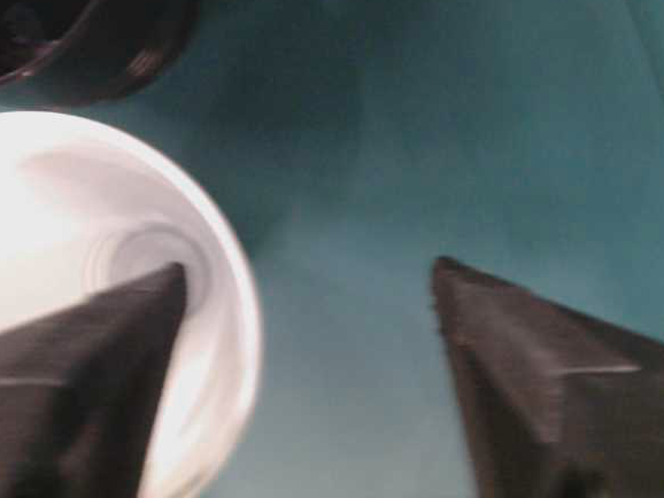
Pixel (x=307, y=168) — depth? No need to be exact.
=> approx. 22 centimetres
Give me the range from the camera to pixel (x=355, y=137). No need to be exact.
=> approx. 22 centimetres
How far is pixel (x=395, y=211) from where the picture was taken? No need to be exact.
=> approx. 22 centimetres
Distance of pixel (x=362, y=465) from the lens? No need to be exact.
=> approx. 22 centimetres
